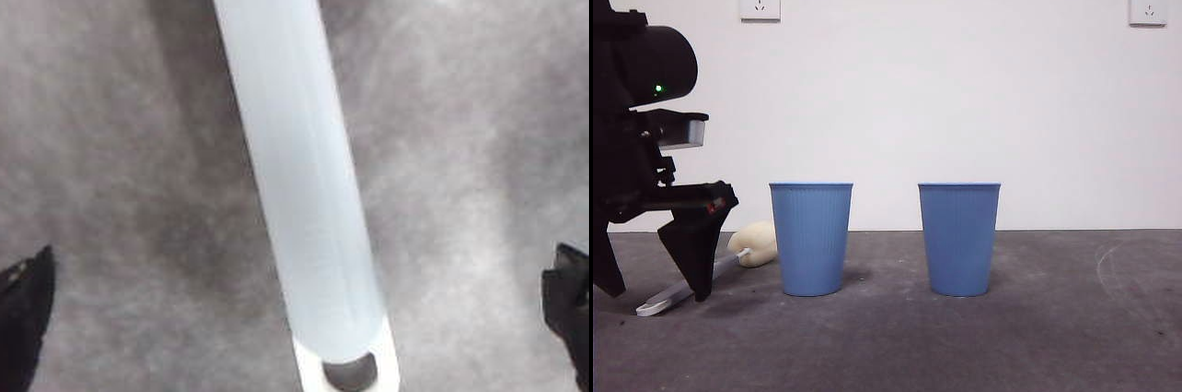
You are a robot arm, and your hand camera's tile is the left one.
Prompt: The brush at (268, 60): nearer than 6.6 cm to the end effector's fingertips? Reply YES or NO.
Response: YES.

